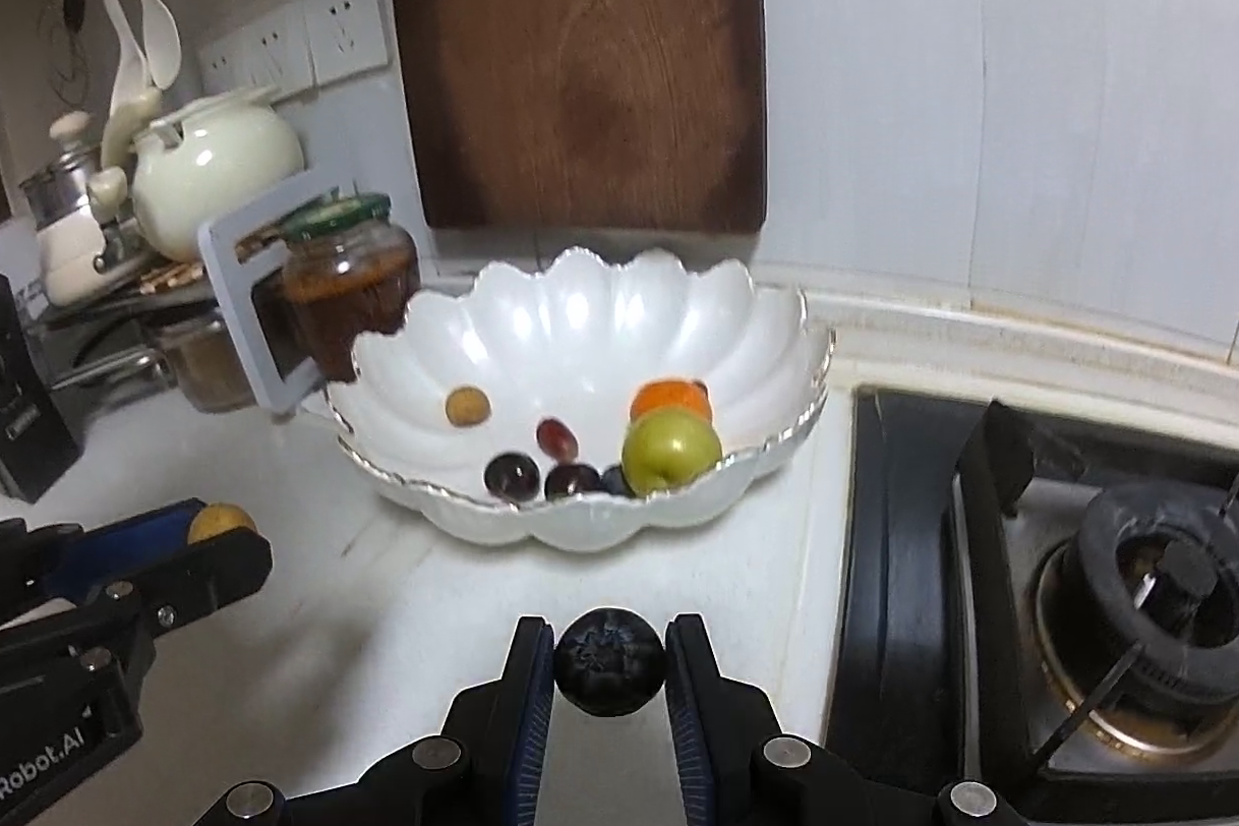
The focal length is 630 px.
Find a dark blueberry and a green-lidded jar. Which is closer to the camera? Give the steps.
Dark blueberry: pixel (607, 657), depth: about 11.3 cm
Green-lidded jar: pixel (353, 262), depth: about 37.8 cm
Depths: 11.3 < 37.8
Closer: dark blueberry
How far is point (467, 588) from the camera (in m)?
0.297
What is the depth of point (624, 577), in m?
0.293
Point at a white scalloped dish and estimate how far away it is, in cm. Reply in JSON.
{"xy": [568, 341], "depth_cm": 44.8}
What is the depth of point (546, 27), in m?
0.344
